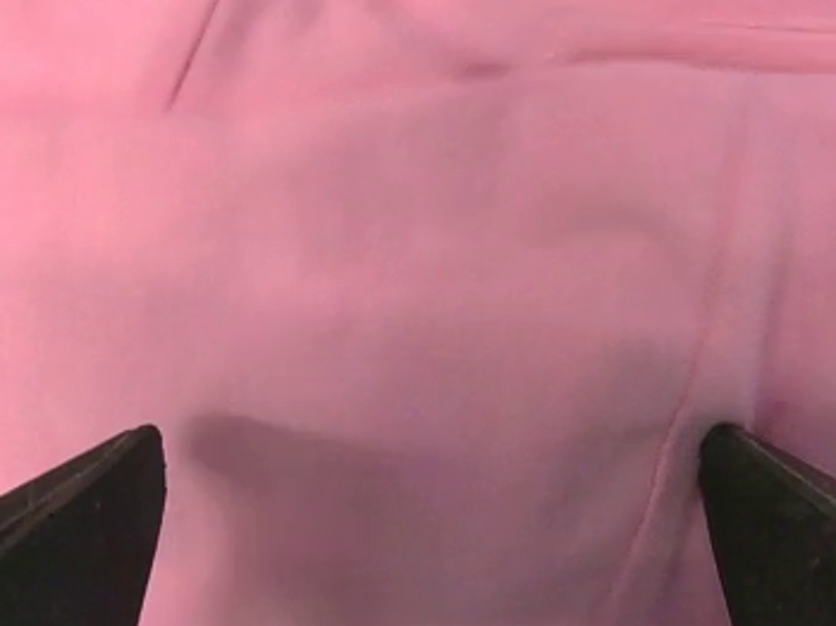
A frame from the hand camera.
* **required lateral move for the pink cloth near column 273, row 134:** left
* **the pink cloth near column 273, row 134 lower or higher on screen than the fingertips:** higher
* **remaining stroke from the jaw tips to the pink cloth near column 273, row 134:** 4.5 centimetres
